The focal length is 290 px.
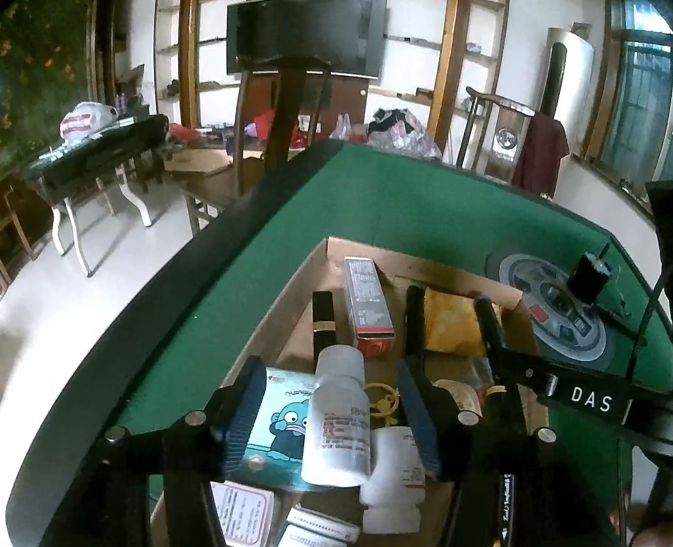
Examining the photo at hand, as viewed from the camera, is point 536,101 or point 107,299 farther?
point 536,101

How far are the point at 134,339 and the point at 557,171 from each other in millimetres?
1452

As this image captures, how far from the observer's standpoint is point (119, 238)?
1.475 metres

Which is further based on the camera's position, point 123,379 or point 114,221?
point 114,221

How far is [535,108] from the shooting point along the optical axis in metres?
1.400

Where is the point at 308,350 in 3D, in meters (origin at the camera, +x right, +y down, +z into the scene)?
(-0.020, 0.056, 0.205)

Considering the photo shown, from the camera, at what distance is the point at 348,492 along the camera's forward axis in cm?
12.0

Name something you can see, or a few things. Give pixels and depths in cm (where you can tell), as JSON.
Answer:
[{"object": "yellow key ring", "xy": [384, 404]}, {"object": "open cardboard box", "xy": [281, 310], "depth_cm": 20.0}, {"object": "teal tissue pack", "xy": [281, 423], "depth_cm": 14.1}, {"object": "white pill bottle", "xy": [337, 423], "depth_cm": 12.1}, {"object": "red-and-grey carton", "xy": [368, 301], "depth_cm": 21.1}]

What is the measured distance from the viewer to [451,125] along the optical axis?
1794 mm

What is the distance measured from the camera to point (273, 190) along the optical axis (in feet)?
1.341

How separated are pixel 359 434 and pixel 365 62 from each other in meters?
2.146

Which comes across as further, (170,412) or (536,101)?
(536,101)

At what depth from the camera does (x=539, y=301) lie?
0.919 feet

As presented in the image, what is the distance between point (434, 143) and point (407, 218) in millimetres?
1674

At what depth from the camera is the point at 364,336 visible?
7.35 inches

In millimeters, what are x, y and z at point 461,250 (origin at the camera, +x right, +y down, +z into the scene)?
(159, -31, 341)

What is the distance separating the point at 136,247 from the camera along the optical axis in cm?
141.7

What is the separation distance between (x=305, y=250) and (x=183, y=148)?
1.554 m
